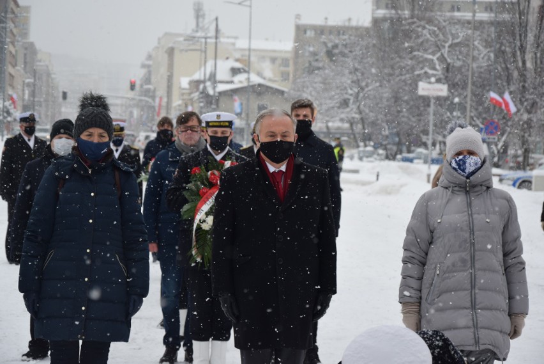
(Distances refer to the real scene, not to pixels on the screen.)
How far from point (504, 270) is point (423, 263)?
17.8 inches

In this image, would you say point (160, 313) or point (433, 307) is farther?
point (160, 313)

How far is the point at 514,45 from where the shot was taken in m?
38.0

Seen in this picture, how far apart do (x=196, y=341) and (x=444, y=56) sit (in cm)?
5082

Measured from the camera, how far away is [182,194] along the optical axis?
618cm

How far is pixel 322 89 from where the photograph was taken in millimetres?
76000

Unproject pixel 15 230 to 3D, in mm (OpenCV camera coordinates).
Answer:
(-1604, 304, 5008)

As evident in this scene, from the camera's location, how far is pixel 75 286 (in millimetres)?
4504

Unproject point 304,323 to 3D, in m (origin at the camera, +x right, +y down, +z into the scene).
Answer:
(0.18, 0.77, 4.38)

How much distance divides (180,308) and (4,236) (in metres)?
8.06

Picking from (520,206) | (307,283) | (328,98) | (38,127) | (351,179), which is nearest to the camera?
(307,283)

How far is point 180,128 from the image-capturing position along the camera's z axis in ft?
23.2

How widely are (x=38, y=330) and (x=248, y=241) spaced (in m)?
1.31

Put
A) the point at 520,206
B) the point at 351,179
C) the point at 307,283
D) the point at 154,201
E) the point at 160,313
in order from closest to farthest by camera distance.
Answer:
the point at 307,283, the point at 154,201, the point at 160,313, the point at 520,206, the point at 351,179

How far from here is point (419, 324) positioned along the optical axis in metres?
4.55

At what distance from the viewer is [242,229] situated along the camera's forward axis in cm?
436

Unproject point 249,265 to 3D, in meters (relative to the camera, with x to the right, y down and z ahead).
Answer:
(-0.12, 0.45, 4.34)

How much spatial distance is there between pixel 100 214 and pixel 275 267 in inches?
42.0

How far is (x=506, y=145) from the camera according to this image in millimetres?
48344

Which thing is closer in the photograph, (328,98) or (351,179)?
(351,179)

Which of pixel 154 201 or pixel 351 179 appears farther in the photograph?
pixel 351 179

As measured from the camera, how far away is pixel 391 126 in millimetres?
63156

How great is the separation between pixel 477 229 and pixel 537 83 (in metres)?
37.5
